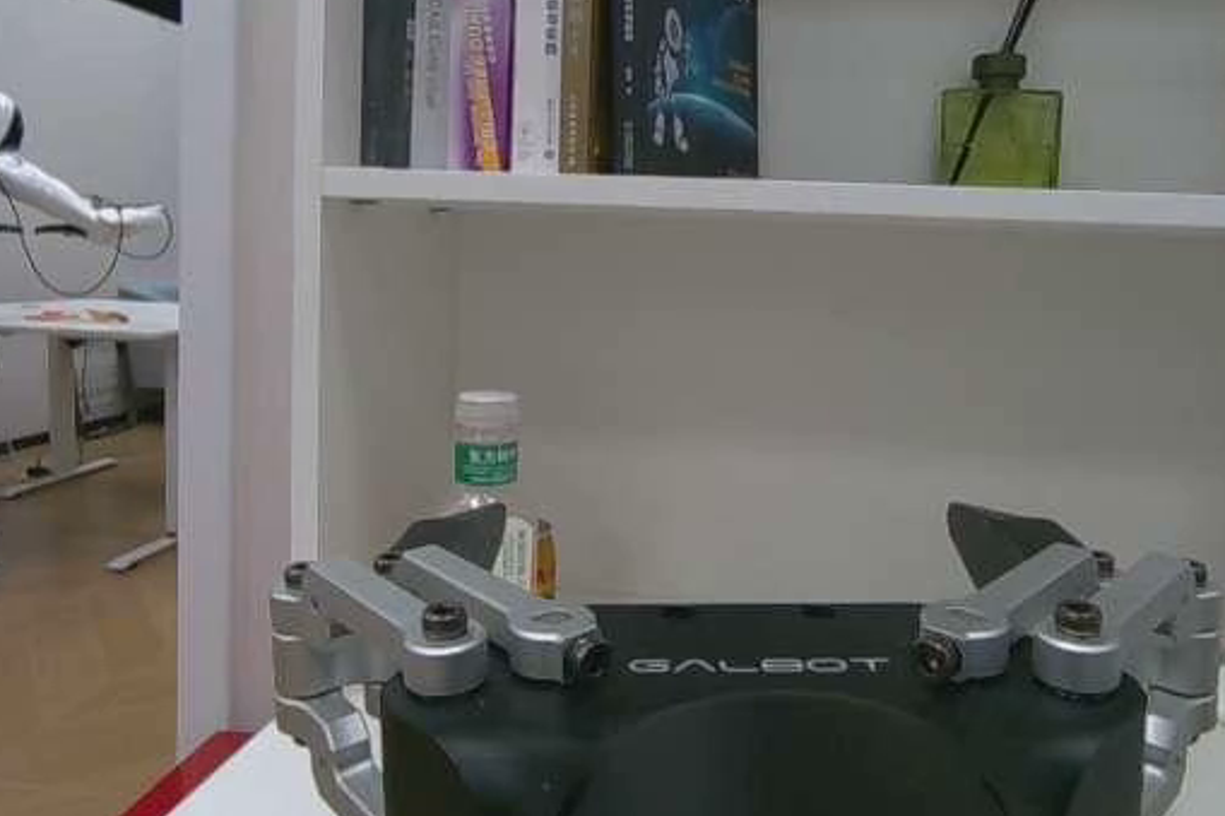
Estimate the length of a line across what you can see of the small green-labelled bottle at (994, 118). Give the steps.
True size ≈ 9.2 cm
Edge pixels: (937, 116), (1059, 121)
Size in the image = √((1059 - 937)² + (121 - 116)²) = 122 px
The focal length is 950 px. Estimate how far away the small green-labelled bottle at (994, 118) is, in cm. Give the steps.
Distance = focal length × true size / size in the image = 950 × 9.2 / 122 = 71.6 cm
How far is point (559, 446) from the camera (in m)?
0.822
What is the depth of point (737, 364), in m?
0.800
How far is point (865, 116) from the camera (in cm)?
77.4
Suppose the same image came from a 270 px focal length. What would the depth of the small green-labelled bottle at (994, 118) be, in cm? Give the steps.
Distance = focal length × true size / size in the image = 270 × 9.2 / 122 = 20.4 cm
